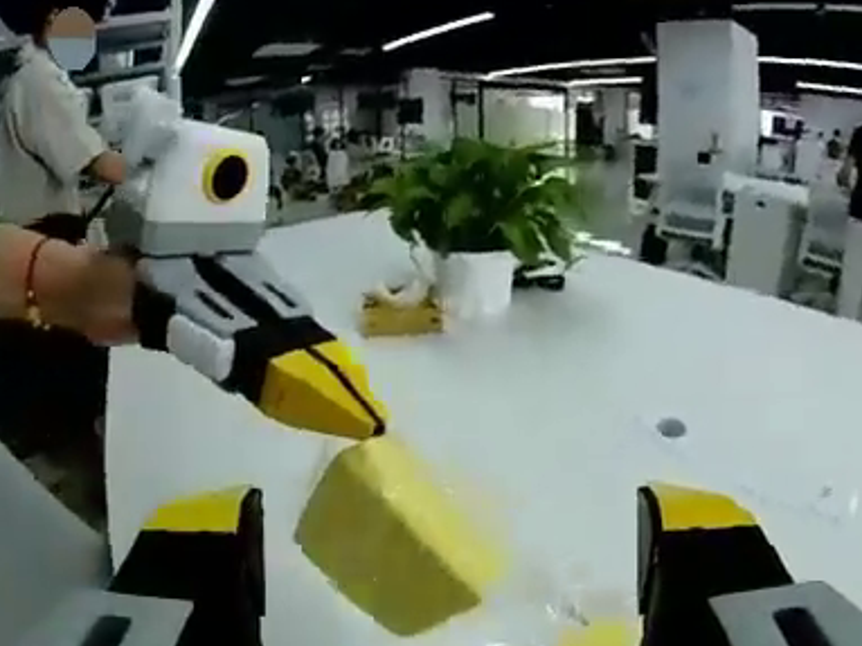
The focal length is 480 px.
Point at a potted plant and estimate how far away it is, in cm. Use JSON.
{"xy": [494, 208], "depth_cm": 76.9}
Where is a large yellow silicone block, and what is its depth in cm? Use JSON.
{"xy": [379, 527], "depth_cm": 17.1}
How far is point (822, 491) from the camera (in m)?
0.350
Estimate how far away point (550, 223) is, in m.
0.810
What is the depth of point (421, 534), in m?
0.165
